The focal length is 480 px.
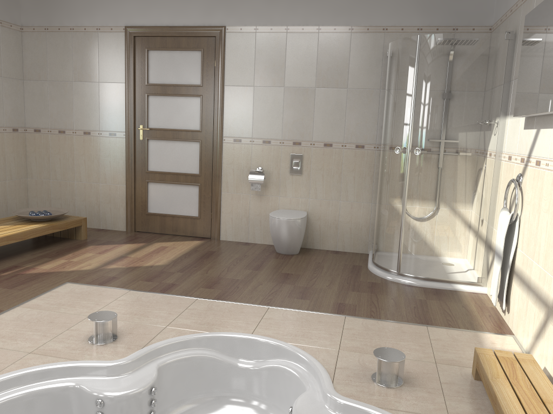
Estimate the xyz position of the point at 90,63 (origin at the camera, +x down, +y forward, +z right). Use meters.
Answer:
(-1.50, 5.00, -1.94)

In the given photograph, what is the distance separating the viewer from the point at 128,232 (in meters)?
5.17

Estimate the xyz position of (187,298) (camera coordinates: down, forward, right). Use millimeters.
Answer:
(622, 3253, -607)

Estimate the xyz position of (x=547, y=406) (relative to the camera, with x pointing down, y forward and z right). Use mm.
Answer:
(778, 1863, 1053)

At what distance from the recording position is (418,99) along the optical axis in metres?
3.61

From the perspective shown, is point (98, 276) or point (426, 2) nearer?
point (98, 276)

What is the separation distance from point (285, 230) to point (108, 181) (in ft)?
6.96

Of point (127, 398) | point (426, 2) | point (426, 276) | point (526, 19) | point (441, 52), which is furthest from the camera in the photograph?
point (426, 2)

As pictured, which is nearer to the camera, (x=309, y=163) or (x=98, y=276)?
(x=98, y=276)

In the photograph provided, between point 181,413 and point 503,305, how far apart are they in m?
2.05

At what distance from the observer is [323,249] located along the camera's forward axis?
477 cm

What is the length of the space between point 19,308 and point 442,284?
2963 mm

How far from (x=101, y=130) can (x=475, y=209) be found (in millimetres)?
3768

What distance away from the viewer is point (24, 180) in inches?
210

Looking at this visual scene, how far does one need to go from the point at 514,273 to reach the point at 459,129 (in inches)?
44.7

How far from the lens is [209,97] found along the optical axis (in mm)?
4803

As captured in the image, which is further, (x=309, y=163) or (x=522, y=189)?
(x=309, y=163)

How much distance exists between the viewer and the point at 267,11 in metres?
4.55

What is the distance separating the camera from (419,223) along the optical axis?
3.70 m

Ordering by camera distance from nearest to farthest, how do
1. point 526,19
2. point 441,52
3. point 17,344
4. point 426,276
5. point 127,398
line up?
point 127,398
point 17,344
point 526,19
point 441,52
point 426,276

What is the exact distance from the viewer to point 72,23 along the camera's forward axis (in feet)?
16.3

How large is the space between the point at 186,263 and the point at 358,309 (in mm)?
1595

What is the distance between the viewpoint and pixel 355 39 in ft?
14.5
